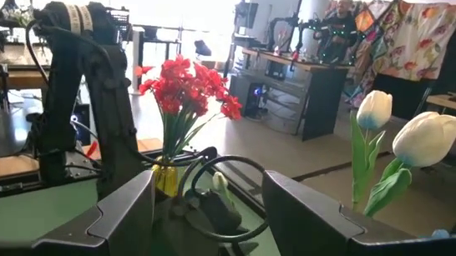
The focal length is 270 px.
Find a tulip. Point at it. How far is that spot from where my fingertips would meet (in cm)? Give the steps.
Where the fingertips would meet: pixel (215, 184), depth ≈ 10.9 cm
Tulip: pixel (423, 141), depth ≈ 20.3 cm
Ahead = object depth − fingertip depth = 20.3 − 10.9 = 9.4 cm
Right of the fingertips ≈ 16.7 cm
Down from the fingertips ≈ -1.6 cm
Distance = √(ahead² + right² + down²) = √(9.4² + 16.7² + (-1.6)²) = 19.2 cm
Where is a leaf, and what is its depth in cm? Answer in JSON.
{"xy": [390, 188], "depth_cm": 23.2}
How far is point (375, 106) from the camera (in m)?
0.314
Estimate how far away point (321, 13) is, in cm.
352.5
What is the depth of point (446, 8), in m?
3.790
